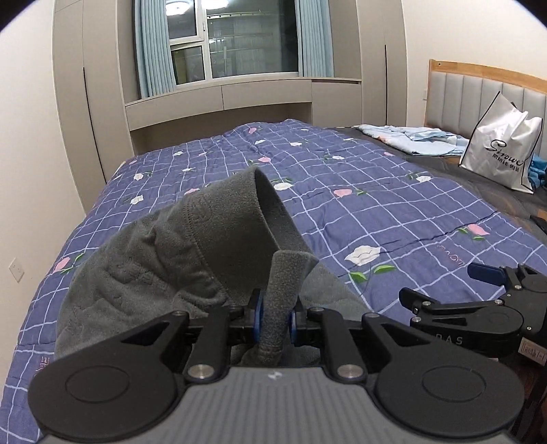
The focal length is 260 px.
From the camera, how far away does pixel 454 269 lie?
0.266 m

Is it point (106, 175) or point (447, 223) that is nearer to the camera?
point (447, 223)

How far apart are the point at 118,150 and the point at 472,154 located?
1979 millimetres

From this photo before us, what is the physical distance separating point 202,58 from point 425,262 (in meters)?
2.379

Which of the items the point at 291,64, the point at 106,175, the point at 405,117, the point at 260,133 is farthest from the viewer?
the point at 291,64

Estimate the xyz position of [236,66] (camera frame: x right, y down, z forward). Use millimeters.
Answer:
(-389, -1618, 2003)

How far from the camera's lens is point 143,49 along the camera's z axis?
1.417 m

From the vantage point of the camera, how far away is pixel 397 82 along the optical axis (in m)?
1.718

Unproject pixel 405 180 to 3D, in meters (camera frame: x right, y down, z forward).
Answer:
(0.303, -0.130, 0.529)

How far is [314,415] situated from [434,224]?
411mm

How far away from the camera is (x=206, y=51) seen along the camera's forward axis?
5.778ft

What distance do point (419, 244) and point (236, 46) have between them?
2.483 m

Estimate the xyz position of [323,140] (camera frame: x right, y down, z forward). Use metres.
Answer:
(0.175, -0.356, 0.886)

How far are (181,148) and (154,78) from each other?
112.9 centimetres

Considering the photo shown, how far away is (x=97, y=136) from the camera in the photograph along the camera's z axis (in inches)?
52.13

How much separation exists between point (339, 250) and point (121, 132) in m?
1.704

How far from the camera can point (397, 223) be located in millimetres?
371

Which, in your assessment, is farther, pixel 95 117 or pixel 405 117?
pixel 405 117

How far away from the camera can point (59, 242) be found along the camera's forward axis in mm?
1115

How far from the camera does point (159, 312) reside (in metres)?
0.181

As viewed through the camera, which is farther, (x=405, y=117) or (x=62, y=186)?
(x=405, y=117)

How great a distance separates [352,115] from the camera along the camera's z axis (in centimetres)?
180.6

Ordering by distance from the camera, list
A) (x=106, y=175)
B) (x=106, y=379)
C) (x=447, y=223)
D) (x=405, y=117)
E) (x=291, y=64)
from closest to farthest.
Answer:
(x=106, y=379) < (x=447, y=223) < (x=106, y=175) < (x=405, y=117) < (x=291, y=64)
